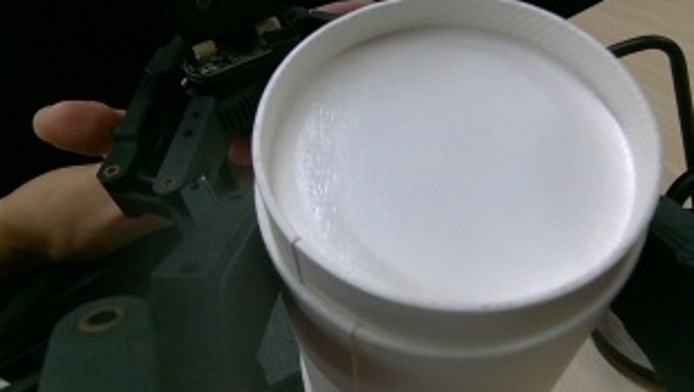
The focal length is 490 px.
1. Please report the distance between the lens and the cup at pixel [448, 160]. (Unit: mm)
That's 73 mm.
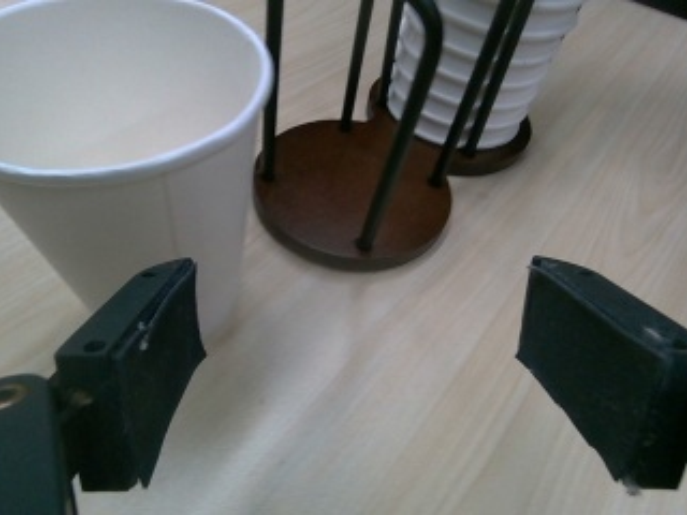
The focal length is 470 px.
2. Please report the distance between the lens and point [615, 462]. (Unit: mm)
That's 74 mm.
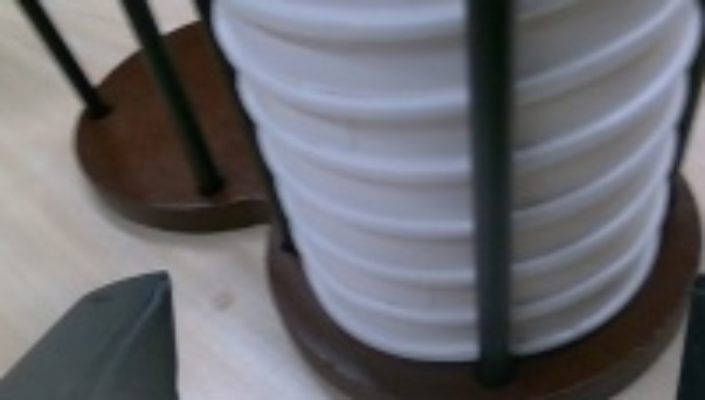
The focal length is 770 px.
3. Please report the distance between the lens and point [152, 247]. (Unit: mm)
That's 226 mm.
